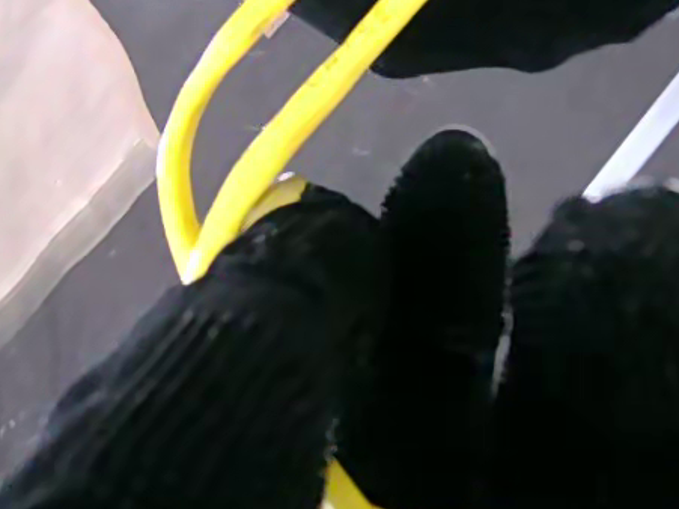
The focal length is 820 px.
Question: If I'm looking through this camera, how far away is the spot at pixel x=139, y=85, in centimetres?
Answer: ~82.5 centimetres.

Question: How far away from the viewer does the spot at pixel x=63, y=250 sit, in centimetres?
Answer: ~83.9 centimetres.

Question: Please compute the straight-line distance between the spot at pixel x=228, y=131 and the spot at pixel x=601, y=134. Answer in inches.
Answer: ~13.1 inches.

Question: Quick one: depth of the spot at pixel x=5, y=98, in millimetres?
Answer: ~965 millimetres.

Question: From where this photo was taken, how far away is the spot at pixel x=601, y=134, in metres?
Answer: ~0.555 metres.

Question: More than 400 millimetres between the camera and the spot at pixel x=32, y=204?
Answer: Yes.

